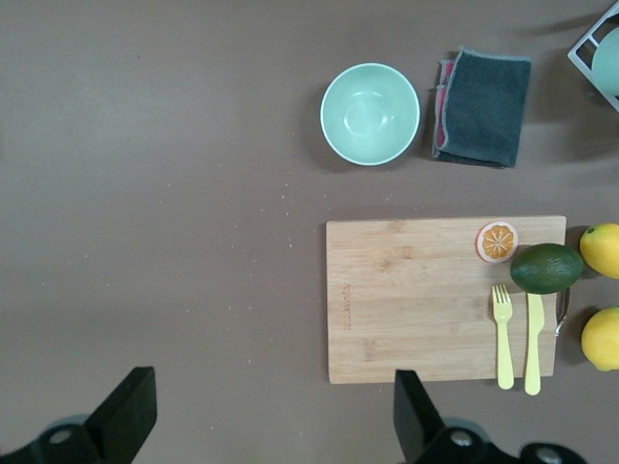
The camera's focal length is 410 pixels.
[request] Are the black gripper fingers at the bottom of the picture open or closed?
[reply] The gripper is open, with its two black fingers well apart.
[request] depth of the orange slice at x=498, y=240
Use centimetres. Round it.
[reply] 55 cm
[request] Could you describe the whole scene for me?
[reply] A wooden cutting board sits on a grey-brown surface with an orange slice, a green avocado-like fruit, and a pale yellow fork and knife on it. Two yellow lemon-like fruits are to its right, and a mint green bowl and a folded dark teal cloth are above it. Part of a white rack with a teal item shows in the top right corner, and black gripper fingers show at the bottom.
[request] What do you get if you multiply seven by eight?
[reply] Fifty-six
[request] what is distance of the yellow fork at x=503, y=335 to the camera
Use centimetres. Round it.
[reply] 57 cm
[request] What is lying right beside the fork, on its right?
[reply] A pale yellow knife is lying just to the right of the fork.
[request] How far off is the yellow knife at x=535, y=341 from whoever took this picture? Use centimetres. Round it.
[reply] 58 cm
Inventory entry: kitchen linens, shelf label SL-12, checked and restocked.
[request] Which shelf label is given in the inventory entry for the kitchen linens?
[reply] SL-12
